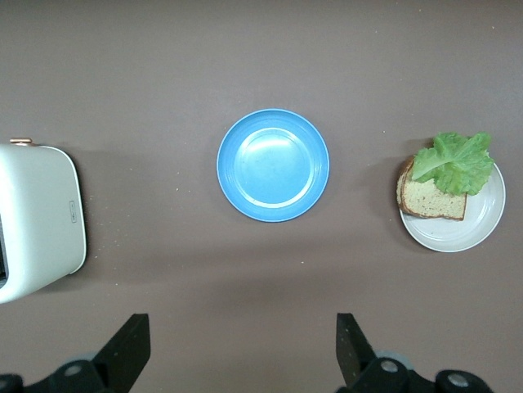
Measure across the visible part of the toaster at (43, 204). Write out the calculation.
Actual size ≈ 22.3 cm
Edges: (43, 146), (43, 286)
Size in pixels = 286 - 146 = 140 px
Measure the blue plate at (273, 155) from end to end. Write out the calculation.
Actual size ≈ 20.0 cm
Edges: (272, 109), (272, 221)
Size in pixels = 221 - 109 = 112 px
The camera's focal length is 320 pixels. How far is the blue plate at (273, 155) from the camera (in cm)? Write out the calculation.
Depth = focal length · actual size / size in pixels = 320 · 20.0 / 112 = 57.1 cm
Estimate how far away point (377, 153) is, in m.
0.587
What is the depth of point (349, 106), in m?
0.578
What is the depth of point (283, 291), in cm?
60.6
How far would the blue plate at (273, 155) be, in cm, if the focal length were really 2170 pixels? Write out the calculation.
Depth = focal length · actual size / size in pixels = 2170 · 20.0 / 112 = 387.5 cm
